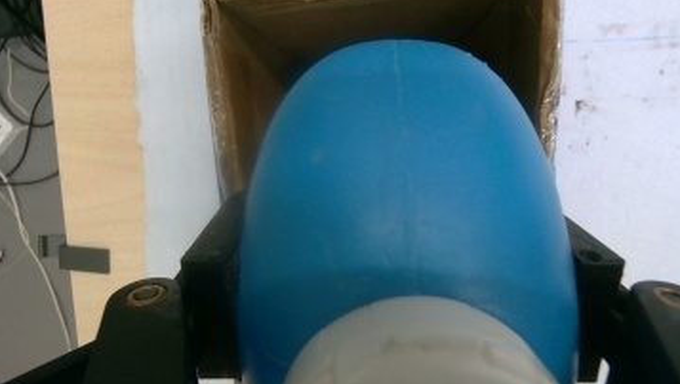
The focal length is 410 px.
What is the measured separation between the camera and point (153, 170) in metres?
0.311

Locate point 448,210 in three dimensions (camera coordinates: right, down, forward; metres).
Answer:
(0.018, 0.003, 0.068)

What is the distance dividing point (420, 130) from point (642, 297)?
0.150 feet

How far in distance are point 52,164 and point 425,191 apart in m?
1.194

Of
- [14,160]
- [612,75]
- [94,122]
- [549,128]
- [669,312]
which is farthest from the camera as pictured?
[14,160]

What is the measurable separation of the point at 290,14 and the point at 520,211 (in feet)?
0.339

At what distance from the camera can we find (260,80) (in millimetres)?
160

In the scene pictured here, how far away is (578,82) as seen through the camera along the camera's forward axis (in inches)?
10.36

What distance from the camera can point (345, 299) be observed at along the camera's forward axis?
6.5cm

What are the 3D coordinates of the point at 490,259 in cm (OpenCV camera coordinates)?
(2.4, 1.1, 6.6)

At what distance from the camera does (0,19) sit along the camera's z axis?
957 mm

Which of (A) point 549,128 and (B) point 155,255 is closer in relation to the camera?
(A) point 549,128

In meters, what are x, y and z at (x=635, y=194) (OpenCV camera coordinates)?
(0.193, 0.002, 0.267)

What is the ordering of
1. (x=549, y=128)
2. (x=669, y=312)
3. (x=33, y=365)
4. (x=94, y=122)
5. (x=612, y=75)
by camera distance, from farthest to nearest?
1. (x=33, y=365)
2. (x=94, y=122)
3. (x=612, y=75)
4. (x=549, y=128)
5. (x=669, y=312)

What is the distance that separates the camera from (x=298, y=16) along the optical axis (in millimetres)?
141

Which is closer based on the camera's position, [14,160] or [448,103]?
[448,103]

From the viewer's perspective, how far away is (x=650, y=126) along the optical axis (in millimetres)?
261

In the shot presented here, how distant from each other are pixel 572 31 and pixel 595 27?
1.4cm

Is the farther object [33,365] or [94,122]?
[33,365]

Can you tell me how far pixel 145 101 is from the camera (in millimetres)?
305

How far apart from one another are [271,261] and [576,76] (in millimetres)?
266

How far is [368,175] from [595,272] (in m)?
0.046

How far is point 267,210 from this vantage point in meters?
0.075
